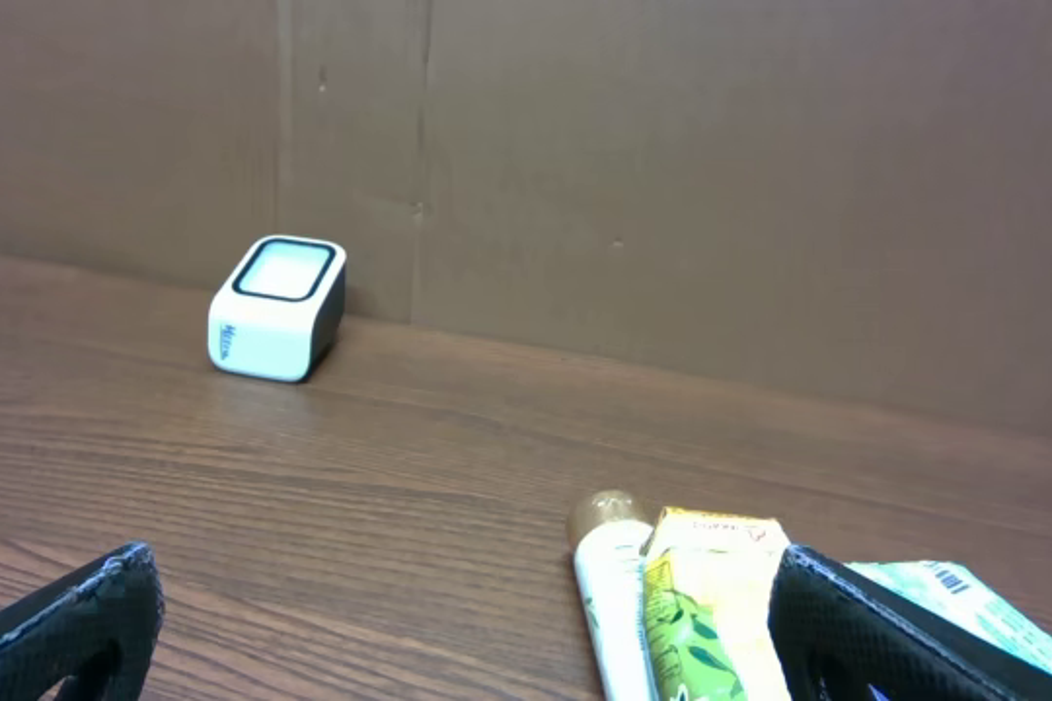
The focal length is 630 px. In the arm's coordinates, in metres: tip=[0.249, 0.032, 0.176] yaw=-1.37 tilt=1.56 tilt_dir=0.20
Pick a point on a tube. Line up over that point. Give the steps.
Tube: pixel (614, 604)
Where the gripper would land: below the image
Offset right in the image ≈ 0.086 m
Offset up in the image ≈ 0.142 m
Image right, in the arm's axes = (cos(yaw), sin(yaw)) = (cos(-1.37), sin(-1.37)) = (0.199, -0.980)
Image up, in the arm's axes = (-sin(yaw), cos(yaw)) = (0.980, 0.199)
Move = offset right * image right + offset up * image up = 0.086 * (0.199, -0.980) + 0.142 * (0.980, 0.199) = (0.156, -0.056) m
New position = tip + move = (0.249, 0.032) + (0.156, -0.056) = (0.405, -0.024) m
Distance to move = sqrt(0.156^2 + (-0.056)^2) = 0.166 m
Already lined up (within 0.02 m)? 0.166 >= 0.02, so no
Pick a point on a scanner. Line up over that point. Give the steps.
Scanner: pixel (277, 306)
Where the gripper would land: below the image
Offset right in the image ≈ -0.137 m
Offset up in the image ≈ 0.404 m
Image right, in the arm's axes = (cos(yaw), sin(yaw)) = (cos(-1.37), sin(-1.37)) = (0.199, -0.980)
Image up, in the arm's axes = (-sin(yaw), cos(yaw)) = (0.980, 0.199)
Move = offset right * image right + offset up * image up = -0.137 * (0.199, -0.980) + 0.404 * (0.980, 0.199) = (0.369, 0.215) m
New position = tip + move = (0.249, 0.032) + (0.369, 0.215) = (0.618, 0.247) m
Distance to move = sqrt(0.369^2 + 0.215^2) = 0.427 m
Already lined up (within 0.02 m)? 0.427 >= 0.02, so no
